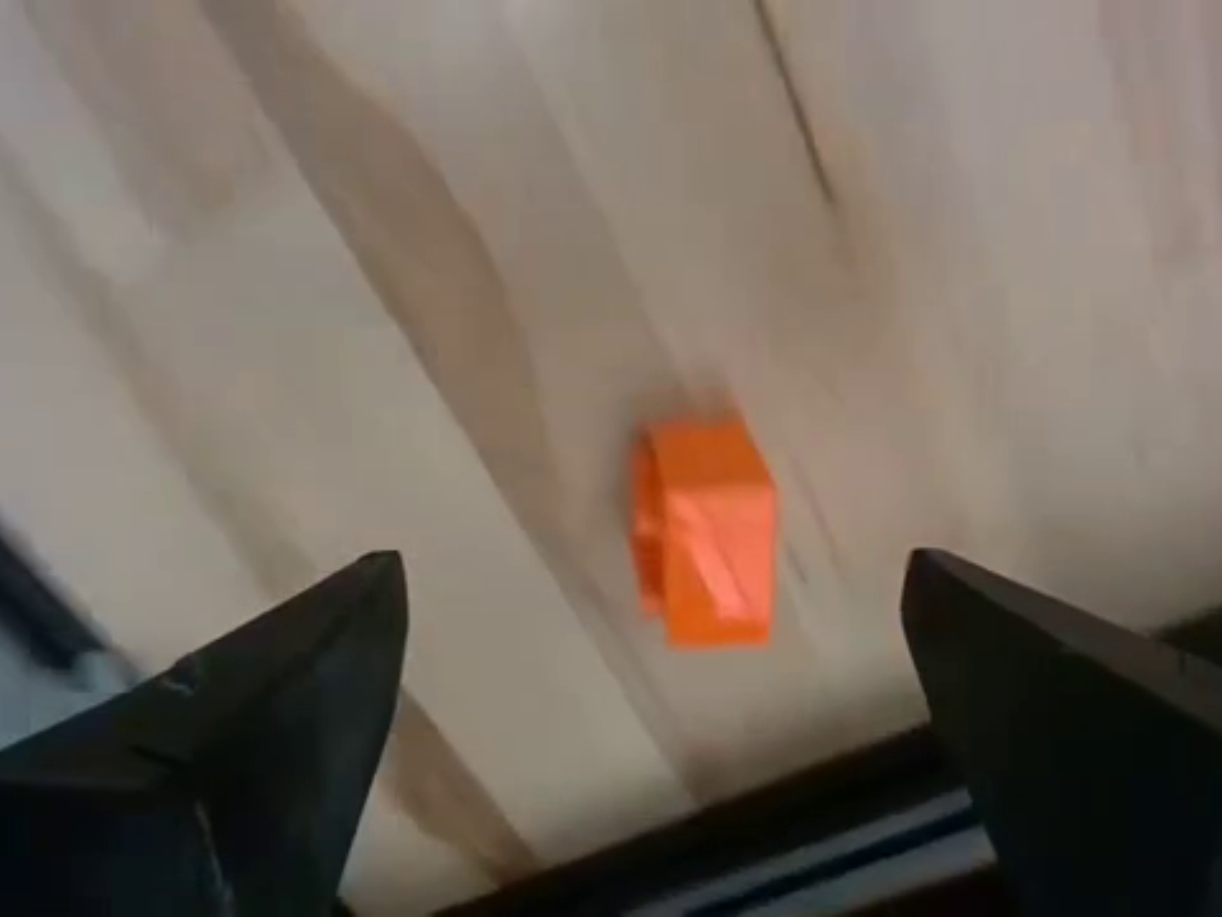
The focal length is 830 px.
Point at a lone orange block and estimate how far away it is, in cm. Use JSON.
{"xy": [703, 528], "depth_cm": 14.4}
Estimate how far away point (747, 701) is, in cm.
19.7
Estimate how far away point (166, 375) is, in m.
0.164
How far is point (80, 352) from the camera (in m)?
0.162
